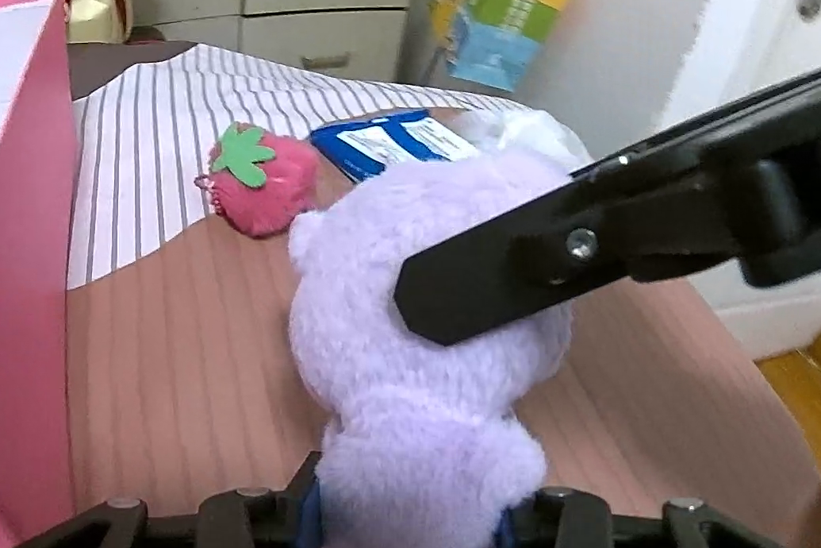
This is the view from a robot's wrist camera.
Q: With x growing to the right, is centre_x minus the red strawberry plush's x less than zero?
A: No.
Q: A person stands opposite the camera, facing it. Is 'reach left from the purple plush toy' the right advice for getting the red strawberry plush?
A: No.
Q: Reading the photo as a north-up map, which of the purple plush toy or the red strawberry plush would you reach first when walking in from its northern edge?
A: The red strawberry plush.
